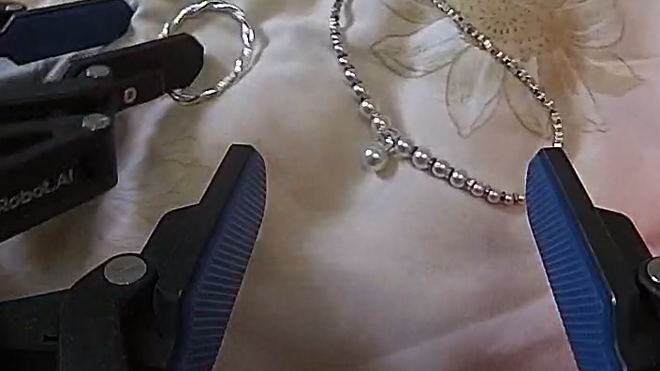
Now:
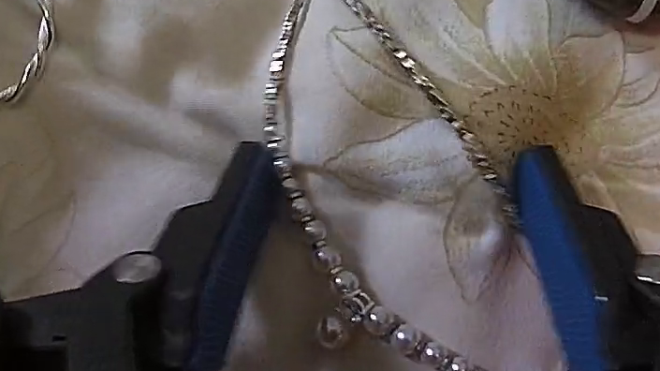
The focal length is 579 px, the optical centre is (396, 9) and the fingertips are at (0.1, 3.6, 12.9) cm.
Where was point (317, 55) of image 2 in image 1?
out of view
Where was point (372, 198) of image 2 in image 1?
[399, 71]
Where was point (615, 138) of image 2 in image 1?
[569, 24]
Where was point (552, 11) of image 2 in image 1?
out of view
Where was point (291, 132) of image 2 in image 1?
[350, 30]
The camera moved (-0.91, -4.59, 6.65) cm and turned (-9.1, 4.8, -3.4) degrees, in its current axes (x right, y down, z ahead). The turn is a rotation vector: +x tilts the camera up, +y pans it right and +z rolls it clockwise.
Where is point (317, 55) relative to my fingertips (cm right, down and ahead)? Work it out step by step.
In image 1: out of view, so can't triangulate
Estimated depth ≈ 12.0 cm
Right of the camera = (x - centre x) * depth / focal length = (317 - 396) * 12.0 / 579 = -1.6 cm
Down from the camera = (y - centre y) * depth / focal length = (55 - 9) * 12.0 / 579 = 1.0 cm
Offset = (right, down, depth) - fingertips = (-1.6, 1.0, 12.0) - (0.1, 3.6, 12.9) = (-1.7, -2.6, -0.9) cm
If I closed now, would that point be between the fingertips? no
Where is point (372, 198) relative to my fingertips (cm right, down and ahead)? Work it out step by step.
In image 1: (399, 71)
Lens distortion: small
Without the rotation = (399, 71) rotated by (9.1, -4.8, 3.4) degrees = (349, -23)
Disparity in y = -23 - 198 = -221 px
Pixels from centre = -23 - 9 = -32 px
Depth = (focal length * move down - pixels from centre * move ahead) / disparity = (579 * (-4.59) - (-32) * 6.65) / (-221) = (-2657.61 - (-212.8)) / (-221) = -2444.81 / (-221) = 11.1 cm
Right of the camera ≈ -0.5 cm
Down from the camera ≈ 3.8 cm
Offset = (right, down, depth) - fingertips = (-0.5, 3.8, 11.1) - (0.1, 3.6, 12.9) = (-0.6, 0.2, -1.8) cm
If I closed now, would that point be between the fingertips? yes
